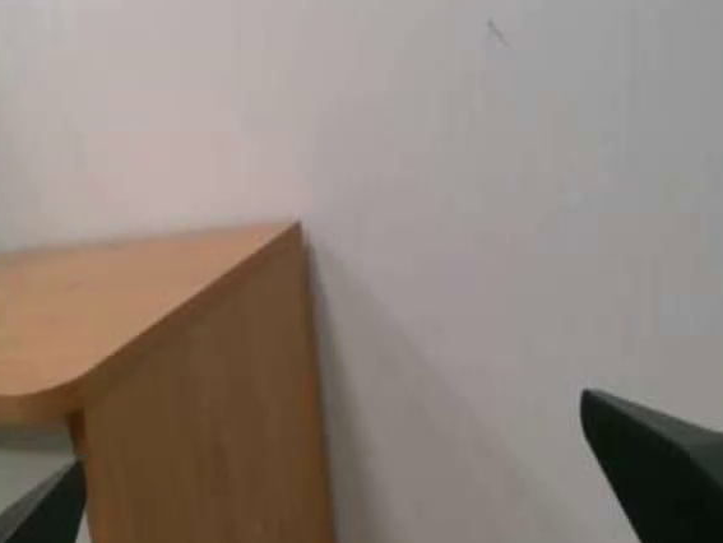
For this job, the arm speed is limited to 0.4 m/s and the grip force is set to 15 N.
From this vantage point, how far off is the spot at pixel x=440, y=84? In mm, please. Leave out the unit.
534
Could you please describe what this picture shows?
The picture shows the end of a brown wooden piece of furniture against a plain pale wall, with dark gripper fingertips at the lower left and right edges.
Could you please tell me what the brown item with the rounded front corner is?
It looks like a wooden table or desk standing against the wall.
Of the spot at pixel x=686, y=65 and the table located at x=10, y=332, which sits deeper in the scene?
spot at pixel x=686, y=65
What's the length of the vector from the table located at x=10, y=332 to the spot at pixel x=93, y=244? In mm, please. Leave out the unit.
277
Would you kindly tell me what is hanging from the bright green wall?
The wall is actually a pale whitish grey rather than bright green, and nothing is hanging on it.
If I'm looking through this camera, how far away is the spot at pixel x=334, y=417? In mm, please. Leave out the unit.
634
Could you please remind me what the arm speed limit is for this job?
The arm speed limit is 0.4 m/s.
